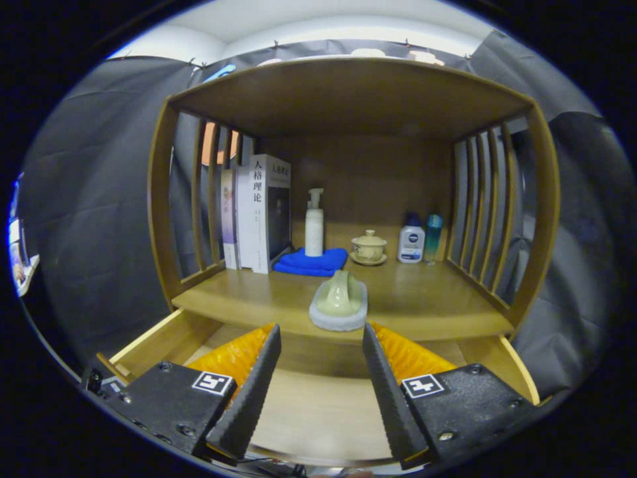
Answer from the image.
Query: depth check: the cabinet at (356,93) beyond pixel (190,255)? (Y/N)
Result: N
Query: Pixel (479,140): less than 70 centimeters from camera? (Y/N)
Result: Y
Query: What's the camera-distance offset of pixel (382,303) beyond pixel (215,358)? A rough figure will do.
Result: Pixel (382,303) sits 22 centimeters further back.
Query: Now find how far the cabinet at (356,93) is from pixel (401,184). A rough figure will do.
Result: Roughly 30 centimeters.
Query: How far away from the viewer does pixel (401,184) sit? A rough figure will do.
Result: 49 centimeters.
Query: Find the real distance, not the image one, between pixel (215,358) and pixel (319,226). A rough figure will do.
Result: 44 centimeters
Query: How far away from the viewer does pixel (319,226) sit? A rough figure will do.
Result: The depth is 51 centimeters.
